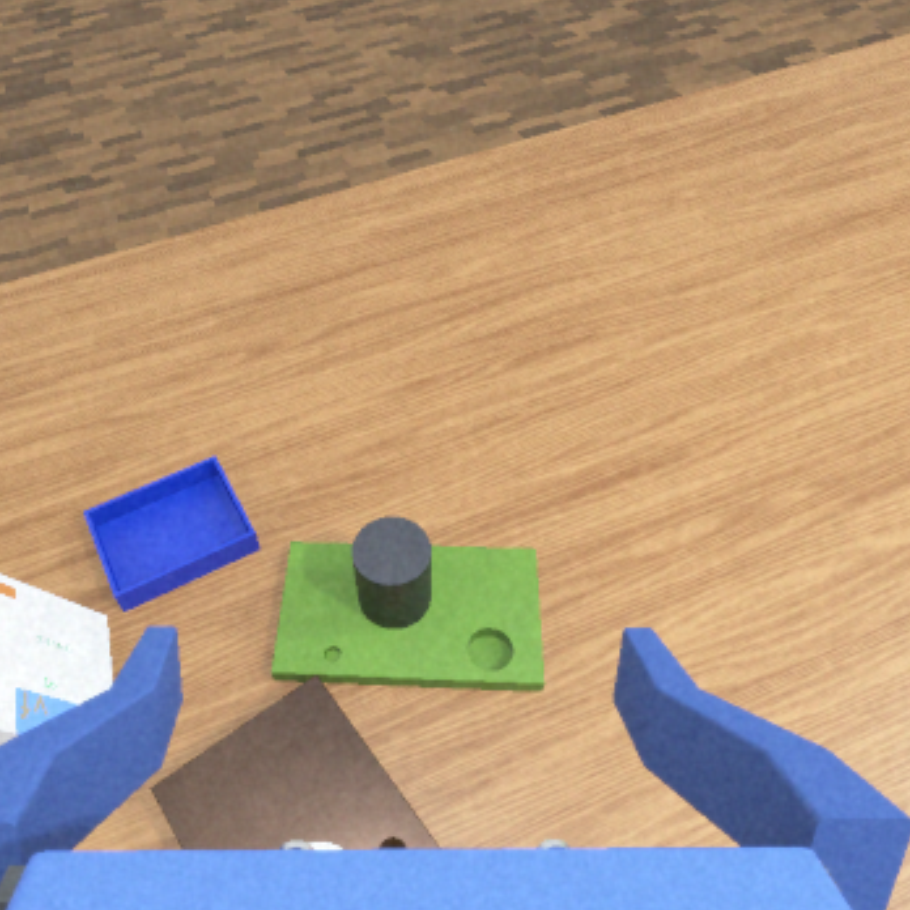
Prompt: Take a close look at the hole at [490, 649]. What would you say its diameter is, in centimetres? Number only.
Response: 2.4

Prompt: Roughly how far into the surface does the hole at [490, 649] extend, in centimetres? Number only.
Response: 1.0

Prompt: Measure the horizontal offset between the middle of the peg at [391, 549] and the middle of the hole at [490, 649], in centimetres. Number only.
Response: 6.0

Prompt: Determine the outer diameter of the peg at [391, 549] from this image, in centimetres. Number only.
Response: 4.0

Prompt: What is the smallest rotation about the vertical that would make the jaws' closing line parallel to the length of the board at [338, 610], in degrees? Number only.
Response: 4

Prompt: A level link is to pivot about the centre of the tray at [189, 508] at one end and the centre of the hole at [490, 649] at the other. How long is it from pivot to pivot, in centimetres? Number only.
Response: 20.0

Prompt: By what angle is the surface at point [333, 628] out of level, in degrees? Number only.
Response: 0

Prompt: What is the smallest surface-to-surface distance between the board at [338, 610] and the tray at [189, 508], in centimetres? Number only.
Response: 2.0

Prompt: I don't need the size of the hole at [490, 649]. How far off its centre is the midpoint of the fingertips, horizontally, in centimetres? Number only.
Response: 12.1

